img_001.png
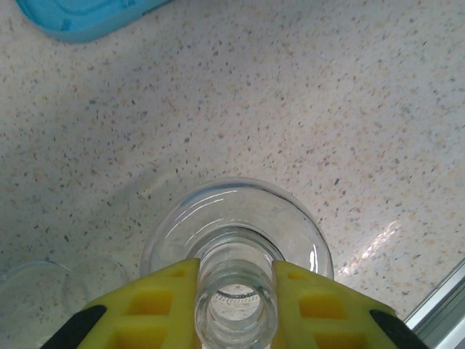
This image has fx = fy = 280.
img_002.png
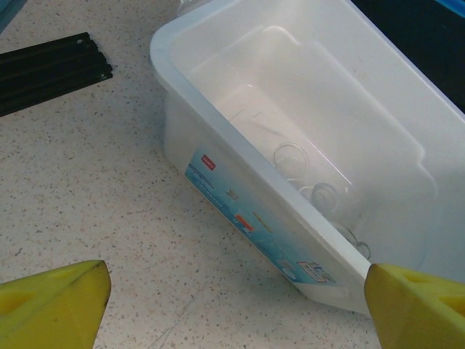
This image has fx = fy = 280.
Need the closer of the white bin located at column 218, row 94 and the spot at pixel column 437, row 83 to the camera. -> the white bin located at column 218, row 94
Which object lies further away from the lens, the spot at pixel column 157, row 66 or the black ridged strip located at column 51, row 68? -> the black ridged strip located at column 51, row 68
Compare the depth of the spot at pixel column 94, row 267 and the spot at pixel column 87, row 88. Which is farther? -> the spot at pixel column 87, row 88
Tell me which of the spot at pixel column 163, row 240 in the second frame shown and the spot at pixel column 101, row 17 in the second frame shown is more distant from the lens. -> the spot at pixel column 101, row 17 in the second frame shown
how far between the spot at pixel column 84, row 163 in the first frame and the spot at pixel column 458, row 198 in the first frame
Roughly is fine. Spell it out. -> ten inches
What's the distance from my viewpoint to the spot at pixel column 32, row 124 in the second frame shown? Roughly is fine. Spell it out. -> twelve inches
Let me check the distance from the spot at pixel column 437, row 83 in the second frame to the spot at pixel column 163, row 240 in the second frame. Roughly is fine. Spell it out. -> twenty-four inches
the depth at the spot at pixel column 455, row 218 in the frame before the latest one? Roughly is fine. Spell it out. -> eight inches
